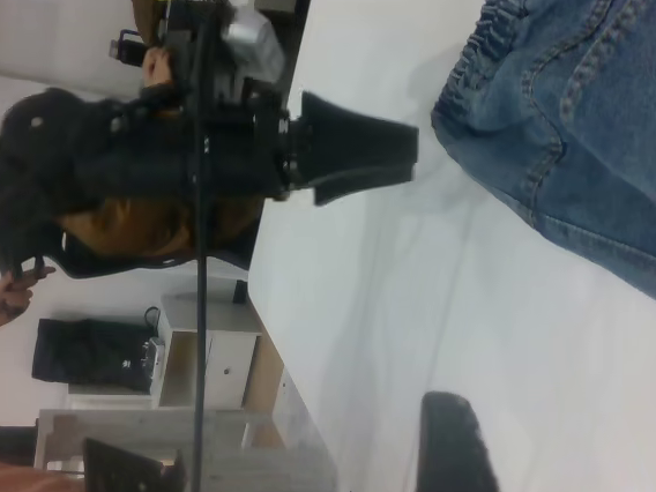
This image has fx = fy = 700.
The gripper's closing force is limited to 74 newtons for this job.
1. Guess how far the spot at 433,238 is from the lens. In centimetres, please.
52cm
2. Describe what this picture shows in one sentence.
A tilted view from a robot's wrist camera shows a black gripper above a white table with a piece of blue denim on it, with part of a room in the background.
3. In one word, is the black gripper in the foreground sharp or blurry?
Blurry
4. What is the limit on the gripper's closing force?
The closing force is limited to 74 newtons.
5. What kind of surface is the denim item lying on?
A plain white tabletop
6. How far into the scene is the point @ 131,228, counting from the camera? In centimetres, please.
196cm
